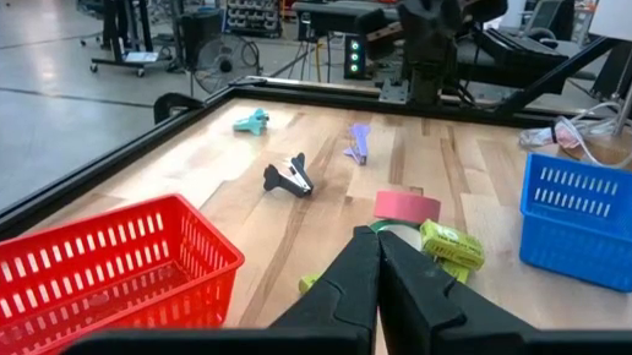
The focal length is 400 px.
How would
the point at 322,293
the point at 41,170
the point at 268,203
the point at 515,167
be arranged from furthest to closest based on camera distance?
the point at 41,170
the point at 515,167
the point at 268,203
the point at 322,293

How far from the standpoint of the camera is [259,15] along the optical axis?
392.5 centimetres

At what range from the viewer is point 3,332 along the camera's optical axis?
0.281 meters

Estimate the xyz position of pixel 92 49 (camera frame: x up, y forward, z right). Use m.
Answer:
(1.331, 4.242, -2.319)

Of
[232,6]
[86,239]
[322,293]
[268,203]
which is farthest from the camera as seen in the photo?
[232,6]

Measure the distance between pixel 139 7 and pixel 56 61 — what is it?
110.1 cm

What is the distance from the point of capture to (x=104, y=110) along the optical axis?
2.832 meters

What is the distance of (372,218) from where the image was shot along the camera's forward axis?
1.377 ft

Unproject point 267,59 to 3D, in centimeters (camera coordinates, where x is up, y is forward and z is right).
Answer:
(103.6, 351.0, -41.9)

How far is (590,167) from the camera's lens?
0.419 metres

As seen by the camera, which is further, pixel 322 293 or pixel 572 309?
pixel 572 309

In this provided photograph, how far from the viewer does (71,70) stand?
3700mm

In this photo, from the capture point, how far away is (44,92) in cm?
313.7

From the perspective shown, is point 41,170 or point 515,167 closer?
point 515,167

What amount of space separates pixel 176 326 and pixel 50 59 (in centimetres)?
468.7

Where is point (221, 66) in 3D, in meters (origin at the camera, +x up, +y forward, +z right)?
(0.939, 3.414, -0.800)

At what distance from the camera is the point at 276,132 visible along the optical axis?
622 mm

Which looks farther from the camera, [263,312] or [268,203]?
[268,203]

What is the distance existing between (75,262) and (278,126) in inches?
15.39

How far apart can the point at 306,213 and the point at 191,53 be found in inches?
133.48

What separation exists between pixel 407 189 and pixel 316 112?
0.294m

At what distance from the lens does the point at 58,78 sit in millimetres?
3463

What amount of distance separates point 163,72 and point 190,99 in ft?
11.067
